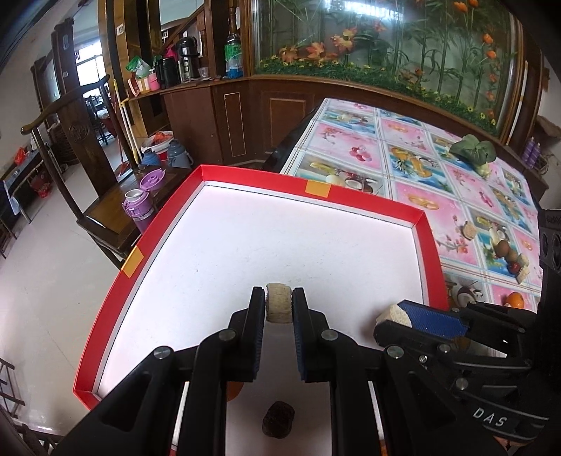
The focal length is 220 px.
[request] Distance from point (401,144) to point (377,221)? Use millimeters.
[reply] 290 millimeters
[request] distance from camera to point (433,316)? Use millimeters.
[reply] 112 millimeters
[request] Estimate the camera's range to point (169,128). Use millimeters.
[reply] 1563 millimeters
